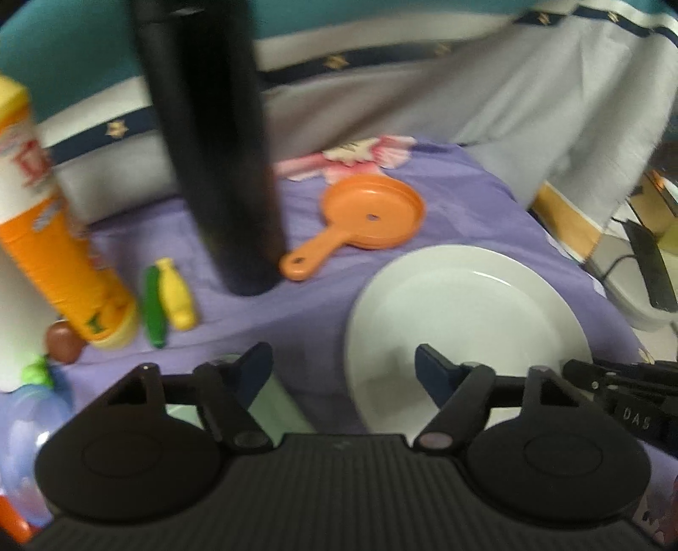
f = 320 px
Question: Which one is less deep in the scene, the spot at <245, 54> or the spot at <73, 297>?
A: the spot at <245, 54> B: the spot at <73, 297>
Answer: A

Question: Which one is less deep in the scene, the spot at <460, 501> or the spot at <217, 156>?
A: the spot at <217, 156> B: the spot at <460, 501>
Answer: B

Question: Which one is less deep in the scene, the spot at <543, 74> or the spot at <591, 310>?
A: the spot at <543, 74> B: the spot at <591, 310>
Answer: B

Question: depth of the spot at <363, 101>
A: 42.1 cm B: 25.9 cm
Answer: B

